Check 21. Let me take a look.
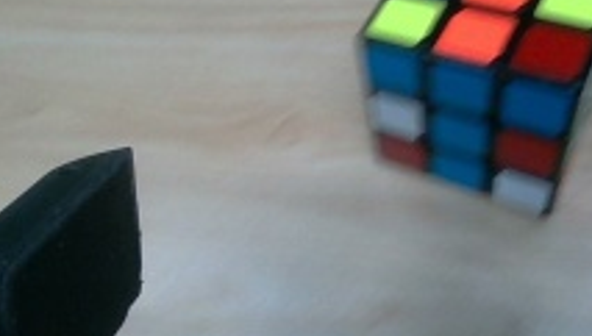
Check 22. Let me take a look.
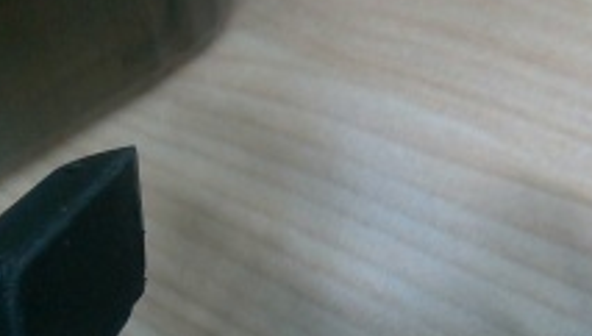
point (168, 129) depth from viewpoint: 6 in.
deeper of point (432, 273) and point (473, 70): Point (473, 70).
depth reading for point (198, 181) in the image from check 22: 5 in.
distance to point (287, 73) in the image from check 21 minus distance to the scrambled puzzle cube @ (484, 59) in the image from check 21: 4 in.
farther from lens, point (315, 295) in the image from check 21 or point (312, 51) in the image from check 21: Point (312, 51) in the image from check 21.
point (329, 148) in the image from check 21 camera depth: 8 in.
